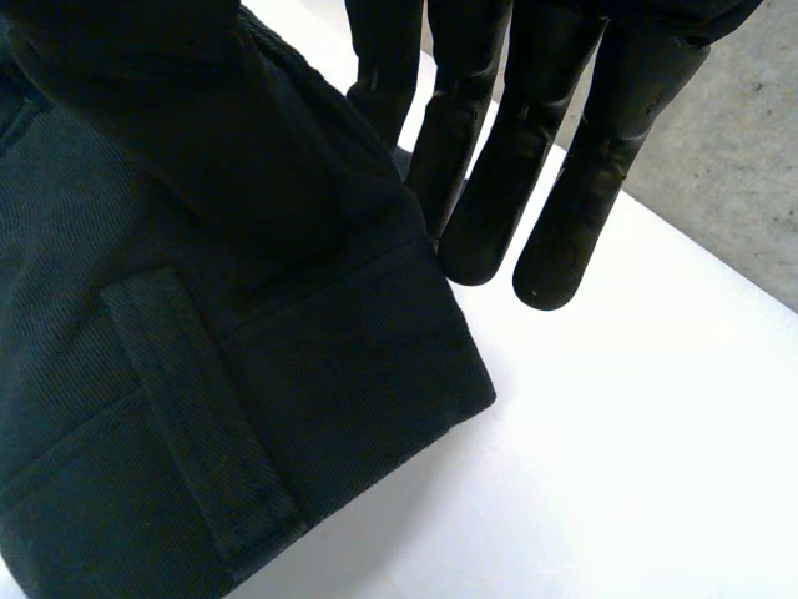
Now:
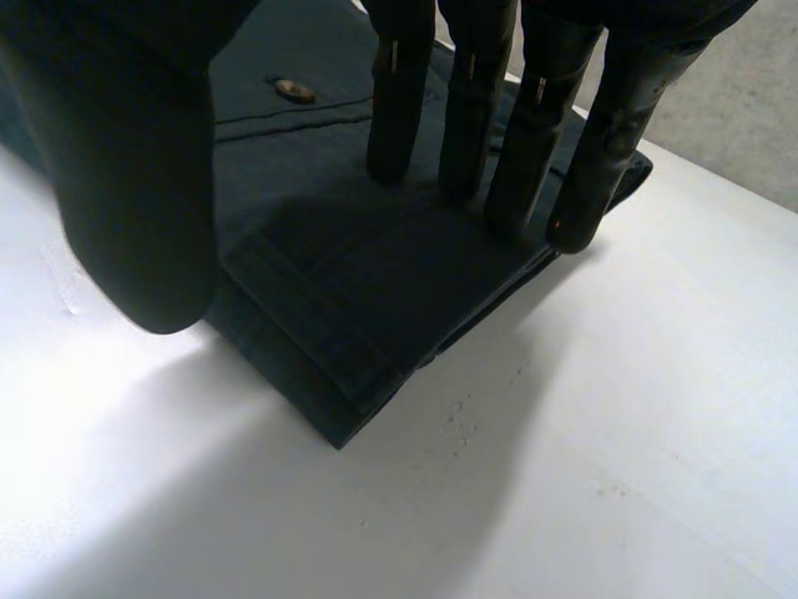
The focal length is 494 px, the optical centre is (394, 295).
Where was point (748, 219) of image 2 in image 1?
out of view
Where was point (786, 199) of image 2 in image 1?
out of view
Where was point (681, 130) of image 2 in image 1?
[797, 281]
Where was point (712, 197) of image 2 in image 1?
out of view
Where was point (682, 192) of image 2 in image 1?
[794, 366]
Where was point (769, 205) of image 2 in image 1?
out of view
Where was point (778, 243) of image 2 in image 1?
out of view
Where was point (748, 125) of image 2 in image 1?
out of view
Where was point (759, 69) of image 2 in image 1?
out of view
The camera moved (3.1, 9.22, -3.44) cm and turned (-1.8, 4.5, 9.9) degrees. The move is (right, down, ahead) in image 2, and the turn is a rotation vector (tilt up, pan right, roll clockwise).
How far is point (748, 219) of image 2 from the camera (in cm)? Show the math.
Same point in image 1: out of view, so can't triangulate
Depth ≈ 48.3 cm
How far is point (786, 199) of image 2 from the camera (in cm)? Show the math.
Same point in image 1: out of view, so can't triangulate
Depth ≈ 53.5 cm
